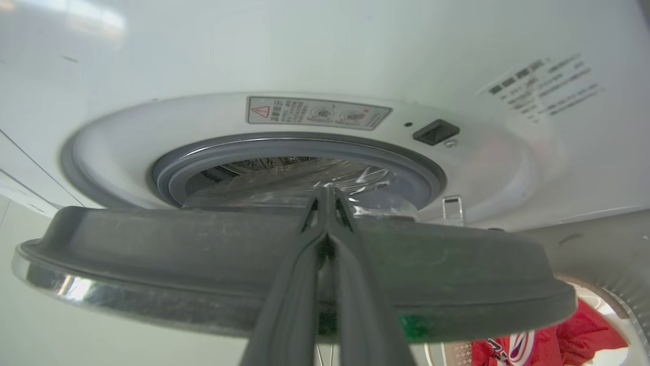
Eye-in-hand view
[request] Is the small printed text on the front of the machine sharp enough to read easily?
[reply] No, the small print looks blurry and is hard to read.
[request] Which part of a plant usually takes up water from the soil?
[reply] The roots
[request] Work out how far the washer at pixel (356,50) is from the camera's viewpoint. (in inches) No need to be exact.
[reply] 4 in
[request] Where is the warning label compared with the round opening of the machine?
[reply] The warning label is just above the round opening.
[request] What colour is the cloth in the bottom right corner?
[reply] Mostly red
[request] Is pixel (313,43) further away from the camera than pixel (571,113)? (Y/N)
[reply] N
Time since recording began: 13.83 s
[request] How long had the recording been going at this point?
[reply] The recording had been going for 13.83 s.
